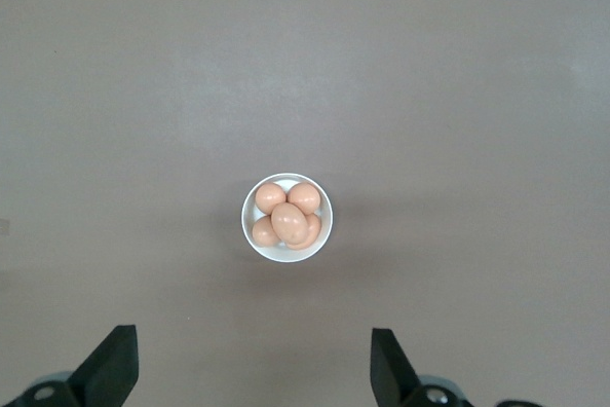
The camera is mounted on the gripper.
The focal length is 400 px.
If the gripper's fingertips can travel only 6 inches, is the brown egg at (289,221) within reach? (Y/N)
N
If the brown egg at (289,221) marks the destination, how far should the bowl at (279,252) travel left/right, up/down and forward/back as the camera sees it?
Right 0.5 inches, up 1.8 inches, back 1.6 inches
